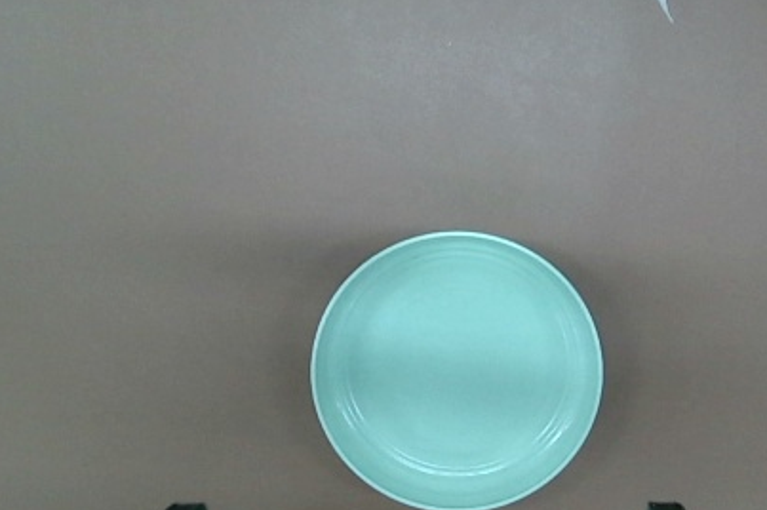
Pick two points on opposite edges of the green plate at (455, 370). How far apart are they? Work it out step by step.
Actual size ~ 19.8 cm
Edges: (311, 372), (602, 372)
Size in pixels = 602 - 311 = 291 px
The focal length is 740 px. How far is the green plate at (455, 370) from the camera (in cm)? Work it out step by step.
Depth = focal length * actual size / size in pixels = 740 * 19.8 / 291 = 50.4 cm
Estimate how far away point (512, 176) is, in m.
0.510
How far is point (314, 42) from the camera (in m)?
0.496
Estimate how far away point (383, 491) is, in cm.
51.3
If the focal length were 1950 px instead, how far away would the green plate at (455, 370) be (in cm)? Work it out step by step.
Depth = focal length * actual size / size in pixels = 1950 * 19.8 / 291 = 132.7 cm
